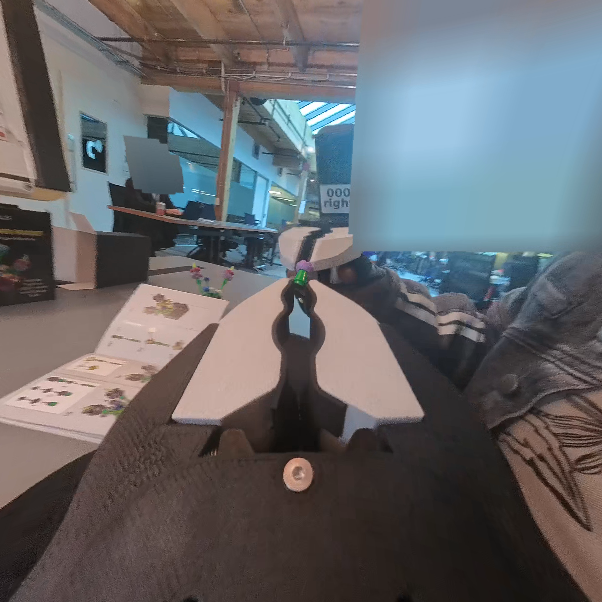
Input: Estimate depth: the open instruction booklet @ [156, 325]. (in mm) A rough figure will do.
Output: 301 mm
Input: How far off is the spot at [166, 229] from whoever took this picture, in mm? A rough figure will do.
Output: 2706 mm
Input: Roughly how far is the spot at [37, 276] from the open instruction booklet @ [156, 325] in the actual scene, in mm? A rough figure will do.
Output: 235 mm
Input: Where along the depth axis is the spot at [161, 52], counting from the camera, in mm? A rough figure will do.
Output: 4197 mm
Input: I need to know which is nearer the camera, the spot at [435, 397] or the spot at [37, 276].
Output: the spot at [435, 397]
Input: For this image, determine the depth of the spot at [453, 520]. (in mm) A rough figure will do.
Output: 43 mm
